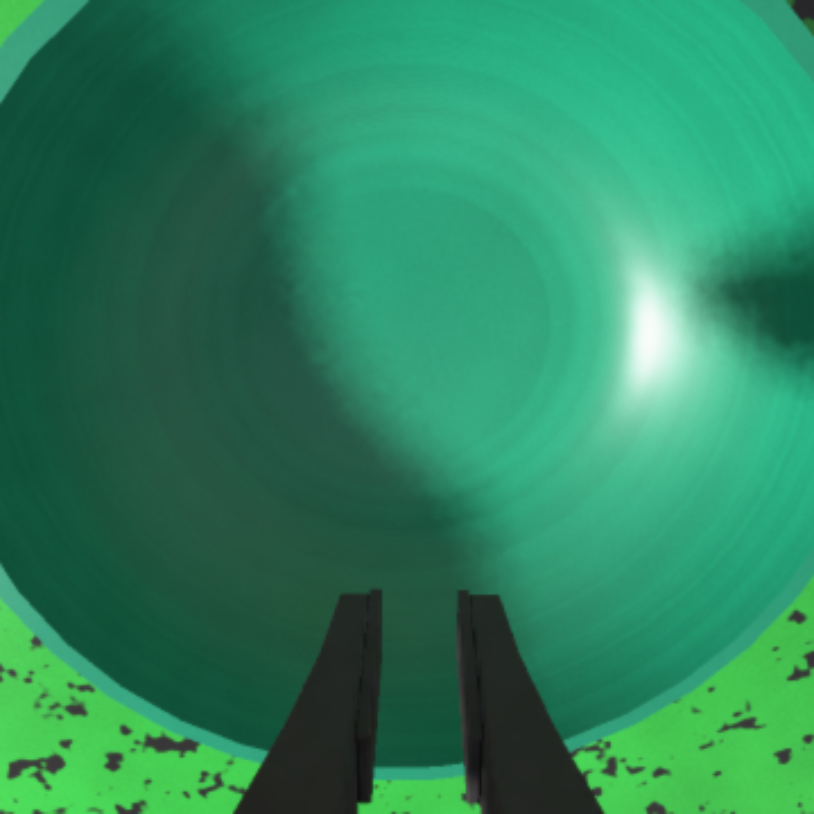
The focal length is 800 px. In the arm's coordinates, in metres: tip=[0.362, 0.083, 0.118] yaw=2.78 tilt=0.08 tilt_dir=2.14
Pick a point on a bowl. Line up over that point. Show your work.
Bowl: at (403, 344)
Going straight down, the gripper lands at: (400, 420)
Gap right in the image: about 0.001 m
Gap up in the image: about 0.015 m
Image right, in the arm's axes = (cos(yaw), sin(yaw)) = (cos(2.78), sin(2.78)) = (-0.935, 0.354)
Image up, in the arm's axes = (-sin(yaw), cos(yaw)) = (-0.354, -0.935)
Move = gap right * image right + gap up * image up = 0.001 * (-0.935, 0.354) + 0.015 * (-0.354, -0.935) = (-0.006, -0.014) m
Target = tip + move = (0.362, 0.083) + (-0.006, -0.014) = (0.356, 0.069) m
Distance to move = sqrt((-0.006)^2 + (-0.014)^2) = 0.015 m
Lined up before the move (within 0.02 m)? 0.015 < 0.02, so yes
